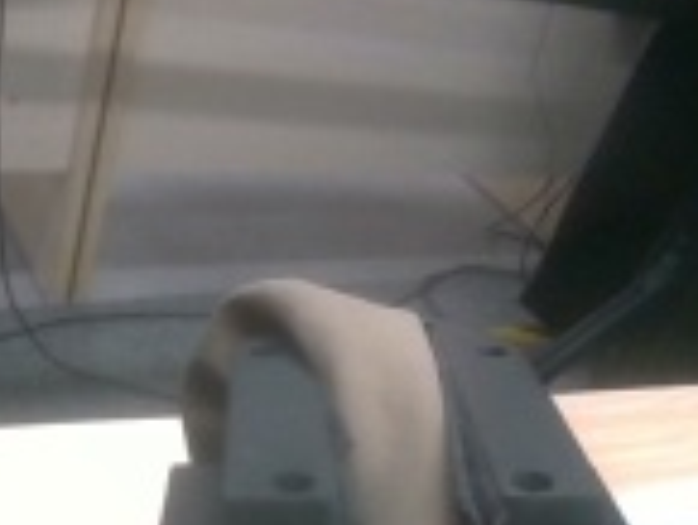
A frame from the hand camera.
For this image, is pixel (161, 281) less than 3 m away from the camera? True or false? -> True.
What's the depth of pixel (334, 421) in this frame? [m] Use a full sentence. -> Relative to the camera, pixel (334, 421) sits at a depth of 0.09 m.
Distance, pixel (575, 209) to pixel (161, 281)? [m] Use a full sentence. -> Pixel (161, 281) lies at a distance from pixel (575, 209) of about 0.68 m.
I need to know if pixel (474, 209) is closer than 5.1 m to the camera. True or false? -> True.
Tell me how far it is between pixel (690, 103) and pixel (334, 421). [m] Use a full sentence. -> The straight-line distance between pixel (690, 103) and pixel (334, 421) is 1.58 m.
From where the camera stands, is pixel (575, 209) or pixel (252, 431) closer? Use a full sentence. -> In this photo, of pixel (575, 209) and pixel (252, 431), the one closer to the camera is pixel (252, 431).
